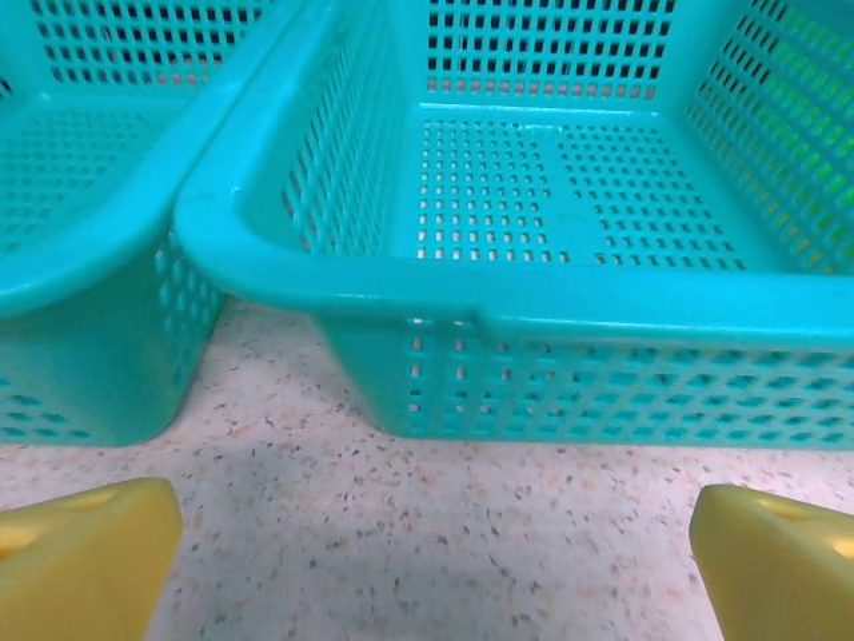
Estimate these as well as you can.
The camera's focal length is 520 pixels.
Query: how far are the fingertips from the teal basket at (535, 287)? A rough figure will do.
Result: 4 cm
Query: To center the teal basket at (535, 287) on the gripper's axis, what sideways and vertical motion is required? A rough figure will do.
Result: 2 cm right and 4 cm up
